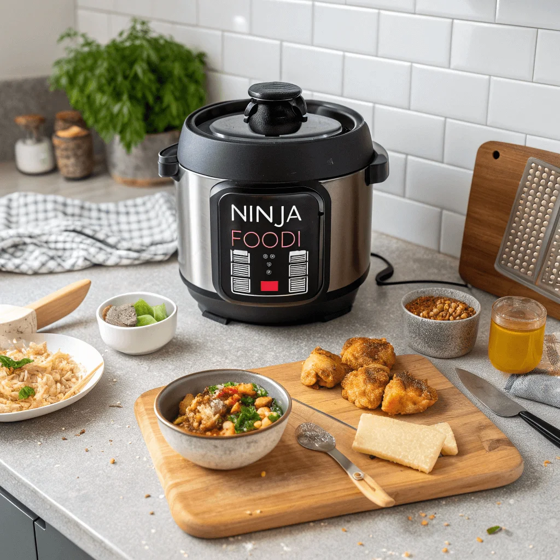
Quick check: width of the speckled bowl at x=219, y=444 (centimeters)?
The speckled bowl at x=219, y=444: about 13.8 cm.
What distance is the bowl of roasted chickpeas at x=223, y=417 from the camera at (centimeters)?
That's 125.3 cm.
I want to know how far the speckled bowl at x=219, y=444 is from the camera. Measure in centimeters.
It's roughly 116.7 cm from the lens.
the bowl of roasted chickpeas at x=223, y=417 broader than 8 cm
yep
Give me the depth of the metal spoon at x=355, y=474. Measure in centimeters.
Roughly 119.6 cm.
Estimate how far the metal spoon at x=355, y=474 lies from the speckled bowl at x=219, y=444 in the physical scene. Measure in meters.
It comes to 0.153 m.
